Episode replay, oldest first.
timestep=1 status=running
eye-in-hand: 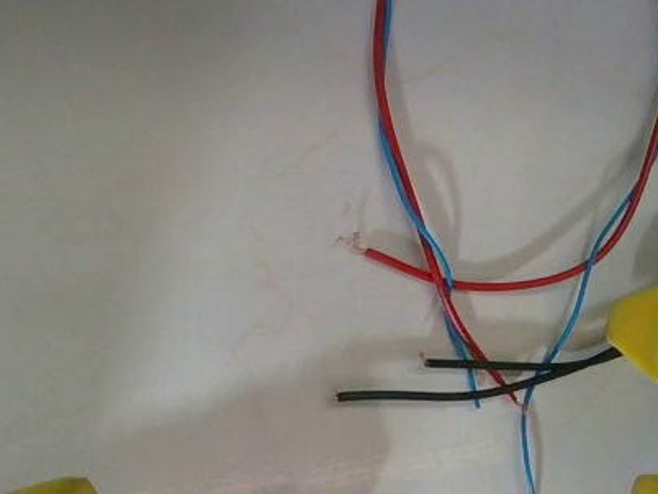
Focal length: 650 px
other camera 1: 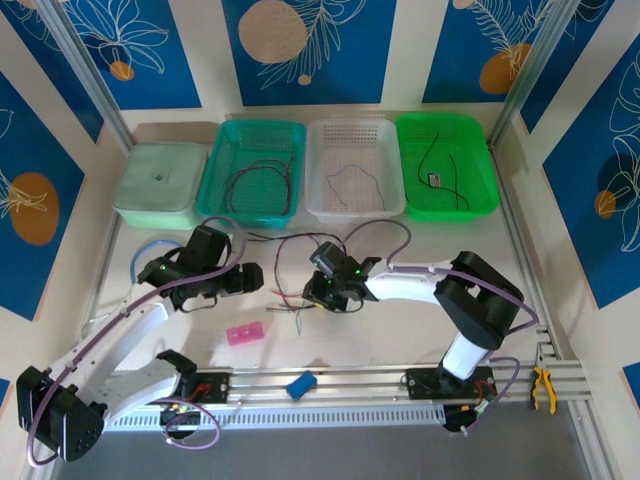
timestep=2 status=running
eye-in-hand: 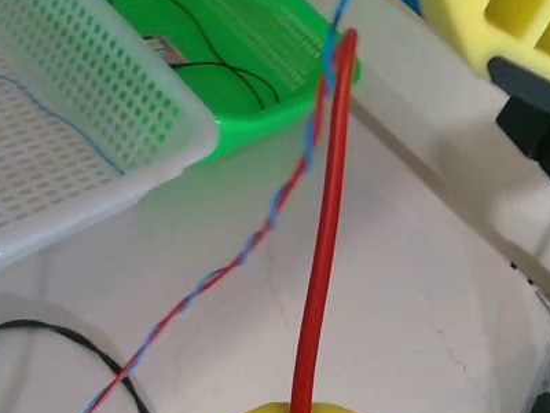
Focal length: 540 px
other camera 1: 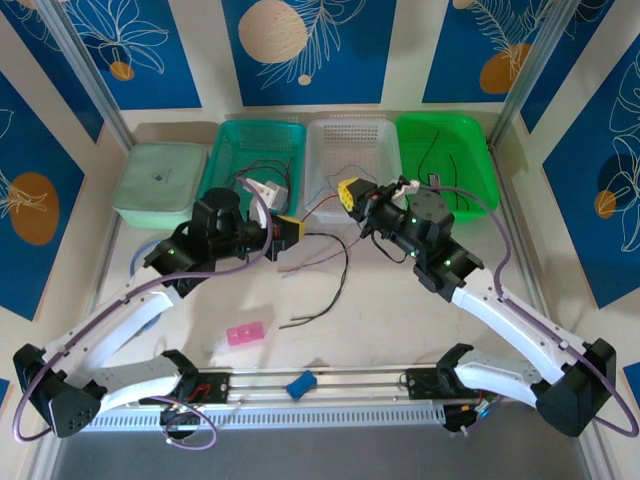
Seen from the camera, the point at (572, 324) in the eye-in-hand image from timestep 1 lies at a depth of 0.25 meters.
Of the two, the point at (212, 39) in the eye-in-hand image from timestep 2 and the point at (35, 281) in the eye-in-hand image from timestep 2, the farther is the point at (212, 39) in the eye-in-hand image from timestep 2.
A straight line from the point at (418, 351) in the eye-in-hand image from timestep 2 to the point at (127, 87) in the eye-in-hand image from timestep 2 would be 0.36 meters long.
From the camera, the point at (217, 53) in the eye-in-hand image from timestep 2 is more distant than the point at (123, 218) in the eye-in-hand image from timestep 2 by 0.20 meters.
